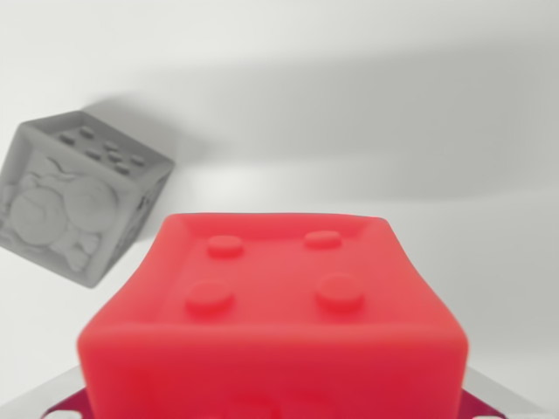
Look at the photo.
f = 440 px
Looking at this photo, what's the depth of point (139, 24)? 209 mm
is point (72, 67) closer than 110 mm to the camera
Yes or no? No
Tell me the distance from the camera to point (366, 95). 219 mm
Point (345, 199) is how far from the camera? 235 mm
What's the camera's distance to point (493, 85)? 217 mm
the depth at point (218, 19)? 209 mm
